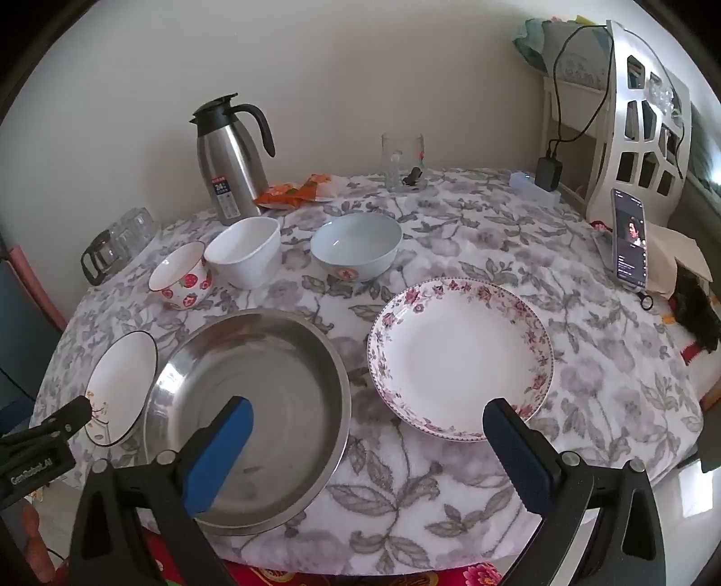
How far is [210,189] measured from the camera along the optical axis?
458mm

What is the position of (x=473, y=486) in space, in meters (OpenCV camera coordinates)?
(0.088, 0.138, 0.184)

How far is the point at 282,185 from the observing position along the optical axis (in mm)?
513

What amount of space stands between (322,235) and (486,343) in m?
0.243

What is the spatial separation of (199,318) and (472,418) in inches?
14.51

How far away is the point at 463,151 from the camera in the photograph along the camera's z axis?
577mm

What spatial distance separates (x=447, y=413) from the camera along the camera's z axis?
0.230m

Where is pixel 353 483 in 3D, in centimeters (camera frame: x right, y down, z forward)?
(-1.0, 13.7, 20.0)

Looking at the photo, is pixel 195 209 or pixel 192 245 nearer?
pixel 192 245

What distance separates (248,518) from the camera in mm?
166

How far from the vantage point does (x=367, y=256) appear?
0.360 m

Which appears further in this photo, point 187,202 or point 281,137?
point 187,202

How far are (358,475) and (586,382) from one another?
0.248 m

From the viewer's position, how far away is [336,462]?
0.605ft

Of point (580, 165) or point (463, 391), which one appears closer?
point (463, 391)

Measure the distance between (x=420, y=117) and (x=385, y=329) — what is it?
1.812 feet

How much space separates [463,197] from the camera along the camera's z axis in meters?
0.475

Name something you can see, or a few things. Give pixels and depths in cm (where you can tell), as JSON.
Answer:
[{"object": "plain white bowl", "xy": [246, 253]}, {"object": "rose-rimmed plate", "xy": [460, 356], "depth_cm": 26.6}, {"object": "pale blue bowl", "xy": [356, 246], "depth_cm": 36.7}, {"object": "steel pan", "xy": [257, 404]}, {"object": "strawberry bowl", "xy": [183, 282], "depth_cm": 32.4}]
